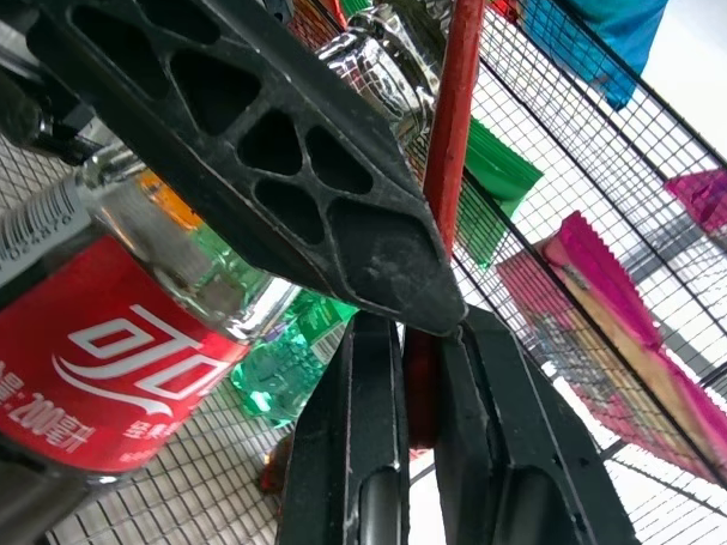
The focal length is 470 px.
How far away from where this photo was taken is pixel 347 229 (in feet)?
0.211

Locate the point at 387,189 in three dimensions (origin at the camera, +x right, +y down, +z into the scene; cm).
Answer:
(0.3, -1.1, 6.5)

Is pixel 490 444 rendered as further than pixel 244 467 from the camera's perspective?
No

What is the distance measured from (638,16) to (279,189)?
42.7 cm

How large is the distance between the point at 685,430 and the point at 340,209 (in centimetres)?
27.6

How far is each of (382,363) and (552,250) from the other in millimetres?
222

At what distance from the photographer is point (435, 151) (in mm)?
78

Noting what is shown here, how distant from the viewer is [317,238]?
63 millimetres

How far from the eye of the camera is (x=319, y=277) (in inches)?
2.53

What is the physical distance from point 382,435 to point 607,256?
0.202m

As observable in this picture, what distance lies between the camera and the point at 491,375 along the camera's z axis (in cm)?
6.7

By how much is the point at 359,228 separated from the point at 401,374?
0.072 ft

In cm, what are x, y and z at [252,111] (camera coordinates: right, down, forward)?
(-1.4, -2.0, 5.9)

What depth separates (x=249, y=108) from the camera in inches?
2.33

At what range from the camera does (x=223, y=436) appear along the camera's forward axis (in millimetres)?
275

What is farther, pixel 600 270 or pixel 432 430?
pixel 600 270

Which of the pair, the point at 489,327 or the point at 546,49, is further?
the point at 546,49

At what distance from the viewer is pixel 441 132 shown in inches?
3.16

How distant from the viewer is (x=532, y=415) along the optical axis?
6.3cm

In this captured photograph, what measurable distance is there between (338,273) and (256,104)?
24 mm

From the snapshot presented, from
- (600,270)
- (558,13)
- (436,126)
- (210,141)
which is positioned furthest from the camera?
(558,13)

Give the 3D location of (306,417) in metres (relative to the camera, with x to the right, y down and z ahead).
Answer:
(-0.008, 0.020, 0.067)

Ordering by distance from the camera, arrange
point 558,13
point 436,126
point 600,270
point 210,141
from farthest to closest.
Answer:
point 558,13 > point 600,270 > point 436,126 > point 210,141
